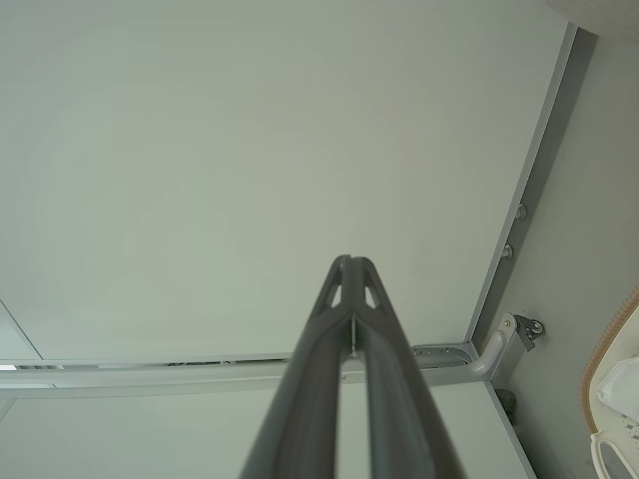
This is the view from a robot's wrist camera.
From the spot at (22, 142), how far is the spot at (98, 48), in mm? 223 millimetres
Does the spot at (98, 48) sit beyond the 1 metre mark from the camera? no
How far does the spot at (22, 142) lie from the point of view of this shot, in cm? 58.1 centimetres
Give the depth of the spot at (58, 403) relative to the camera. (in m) 0.742 metres
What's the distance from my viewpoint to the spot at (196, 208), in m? 0.665 metres
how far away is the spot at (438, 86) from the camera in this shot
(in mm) 551 millimetres
